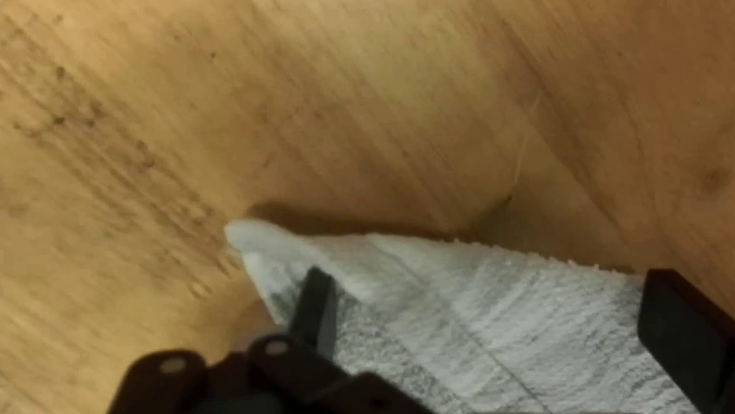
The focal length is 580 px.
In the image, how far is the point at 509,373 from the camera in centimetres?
16.2

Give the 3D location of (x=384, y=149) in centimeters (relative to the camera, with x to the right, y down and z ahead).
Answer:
(0.5, -1.5, 15.1)

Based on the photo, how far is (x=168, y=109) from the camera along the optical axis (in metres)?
0.143

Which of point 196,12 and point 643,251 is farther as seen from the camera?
point 643,251

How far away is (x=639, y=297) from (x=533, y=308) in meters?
0.032

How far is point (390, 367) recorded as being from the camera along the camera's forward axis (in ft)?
0.516

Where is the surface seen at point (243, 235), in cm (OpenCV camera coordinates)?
(-3.1, 0.7, 14.7)

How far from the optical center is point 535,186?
158 millimetres

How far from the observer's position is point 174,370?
10.5 cm

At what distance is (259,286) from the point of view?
0.150 m

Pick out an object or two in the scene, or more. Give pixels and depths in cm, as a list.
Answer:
- cloth (489, 314): 15.5 cm

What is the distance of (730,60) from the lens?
159 mm

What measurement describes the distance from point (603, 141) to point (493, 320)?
0.191 ft

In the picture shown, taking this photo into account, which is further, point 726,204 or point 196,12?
point 726,204

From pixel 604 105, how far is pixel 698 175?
36mm

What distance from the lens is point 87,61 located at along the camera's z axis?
5.49 inches

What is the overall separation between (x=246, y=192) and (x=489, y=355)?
80mm
